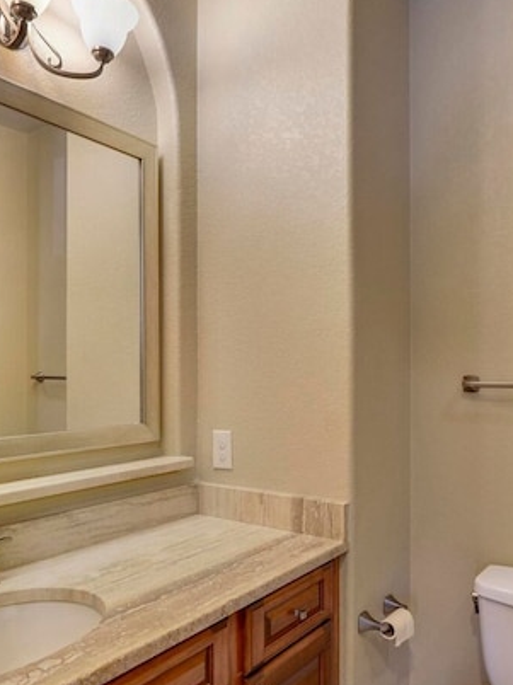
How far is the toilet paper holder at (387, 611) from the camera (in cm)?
159.4
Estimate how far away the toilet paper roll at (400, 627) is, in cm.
160.3
